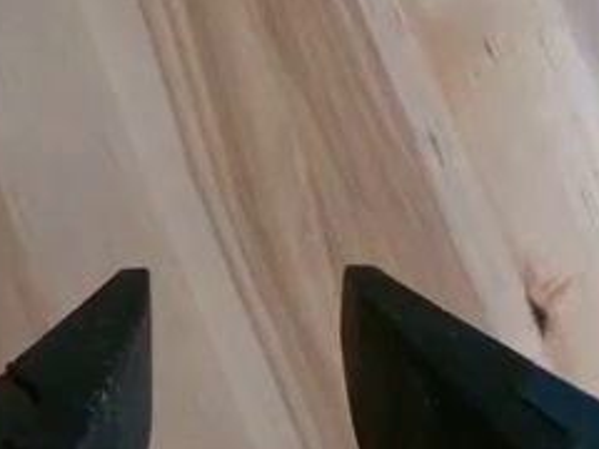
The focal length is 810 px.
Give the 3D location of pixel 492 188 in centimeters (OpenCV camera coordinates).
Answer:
(5.4, -1.1, 24.4)

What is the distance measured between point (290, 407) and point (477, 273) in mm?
66

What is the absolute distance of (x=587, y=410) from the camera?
0.239 feet

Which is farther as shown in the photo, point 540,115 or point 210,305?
point 540,115

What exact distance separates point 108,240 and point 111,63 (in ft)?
0.159

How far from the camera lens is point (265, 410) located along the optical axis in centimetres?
22.8

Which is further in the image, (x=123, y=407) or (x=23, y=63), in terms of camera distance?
(x=23, y=63)

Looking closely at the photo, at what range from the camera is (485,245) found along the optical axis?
0.244m

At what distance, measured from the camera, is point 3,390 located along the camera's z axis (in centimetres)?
6.8

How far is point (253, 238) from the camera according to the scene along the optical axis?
0.226 m

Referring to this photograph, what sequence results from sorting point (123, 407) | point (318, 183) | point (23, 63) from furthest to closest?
point (318, 183), point (23, 63), point (123, 407)

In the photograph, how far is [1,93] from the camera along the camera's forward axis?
0.679 ft

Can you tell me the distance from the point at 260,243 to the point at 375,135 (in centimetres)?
4.5

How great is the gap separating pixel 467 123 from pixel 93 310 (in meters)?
0.174

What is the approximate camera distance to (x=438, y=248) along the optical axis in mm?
240

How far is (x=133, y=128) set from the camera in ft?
0.711

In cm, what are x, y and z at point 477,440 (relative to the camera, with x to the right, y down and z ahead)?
(1.4, 1.8, 7.2)

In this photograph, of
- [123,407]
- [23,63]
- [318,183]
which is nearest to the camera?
[123,407]

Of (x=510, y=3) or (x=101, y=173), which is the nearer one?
(x=101, y=173)

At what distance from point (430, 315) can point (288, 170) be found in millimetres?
139

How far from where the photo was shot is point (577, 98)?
25.1 centimetres

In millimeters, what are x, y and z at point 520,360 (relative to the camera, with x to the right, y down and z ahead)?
(21, 13, 82)

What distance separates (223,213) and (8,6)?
8.2 cm
